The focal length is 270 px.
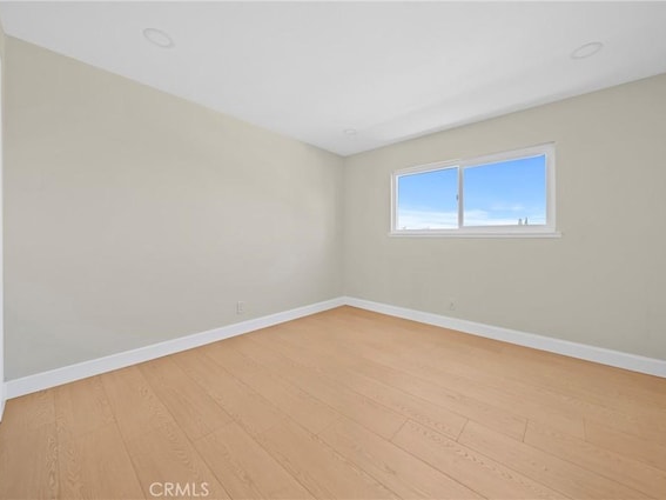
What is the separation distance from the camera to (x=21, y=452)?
138cm

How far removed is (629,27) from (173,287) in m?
3.88

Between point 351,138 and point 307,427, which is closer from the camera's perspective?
point 307,427

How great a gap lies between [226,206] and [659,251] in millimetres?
3870

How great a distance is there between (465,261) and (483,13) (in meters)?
2.28

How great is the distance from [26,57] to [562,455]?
4007 millimetres

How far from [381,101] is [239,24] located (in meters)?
1.41

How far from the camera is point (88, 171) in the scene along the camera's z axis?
2089mm

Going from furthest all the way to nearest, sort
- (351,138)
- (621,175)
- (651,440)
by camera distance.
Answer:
(351,138), (621,175), (651,440)

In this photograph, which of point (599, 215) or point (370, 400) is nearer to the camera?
point (370, 400)

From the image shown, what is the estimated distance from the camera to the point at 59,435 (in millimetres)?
1489

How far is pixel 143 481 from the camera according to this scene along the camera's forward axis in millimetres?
1207

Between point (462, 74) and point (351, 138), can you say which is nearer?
point (462, 74)

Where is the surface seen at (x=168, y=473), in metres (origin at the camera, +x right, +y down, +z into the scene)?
(-0.75, 1.03, 1.25)

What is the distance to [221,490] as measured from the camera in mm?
1162

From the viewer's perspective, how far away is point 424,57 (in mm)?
1931

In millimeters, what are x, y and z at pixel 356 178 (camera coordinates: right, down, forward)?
(386, -1146, 4242)

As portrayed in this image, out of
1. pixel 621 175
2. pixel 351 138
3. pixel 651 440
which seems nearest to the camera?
pixel 651 440

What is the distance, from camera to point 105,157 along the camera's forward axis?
2.16m

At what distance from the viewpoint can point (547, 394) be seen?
72.6 inches

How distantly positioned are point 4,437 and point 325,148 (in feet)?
13.0

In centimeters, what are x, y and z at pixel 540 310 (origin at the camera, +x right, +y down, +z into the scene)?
(206, 59, 260)

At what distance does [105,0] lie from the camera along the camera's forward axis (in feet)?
4.98
